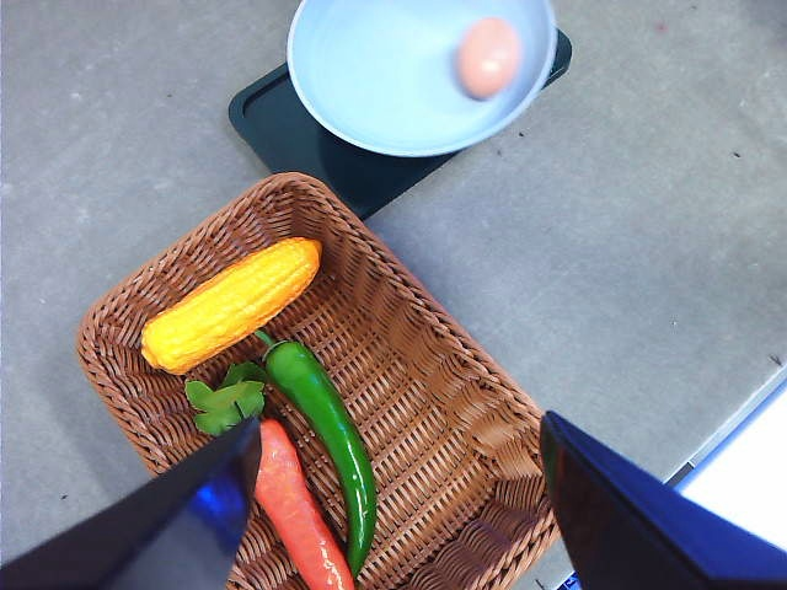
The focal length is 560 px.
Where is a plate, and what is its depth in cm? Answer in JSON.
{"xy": [369, 74], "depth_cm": 48.4}
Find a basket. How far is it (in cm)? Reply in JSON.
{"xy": [419, 369], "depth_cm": 38.3}
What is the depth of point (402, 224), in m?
0.445
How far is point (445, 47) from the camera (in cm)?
49.6
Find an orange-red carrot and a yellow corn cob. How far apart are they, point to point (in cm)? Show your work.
Orange-red carrot: pixel (296, 515), depth ≈ 33.7 cm
Yellow corn cob: pixel (231, 306), depth ≈ 37.3 cm
Difference across the image ≈ 13.5 cm
Depth difference = 37.3 − 33.7 = 3.6 cm
Distance = √(difference across the image² + depth difference²) = √(13.5² + 3.6²) = 14.0 cm
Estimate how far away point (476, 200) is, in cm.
44.8
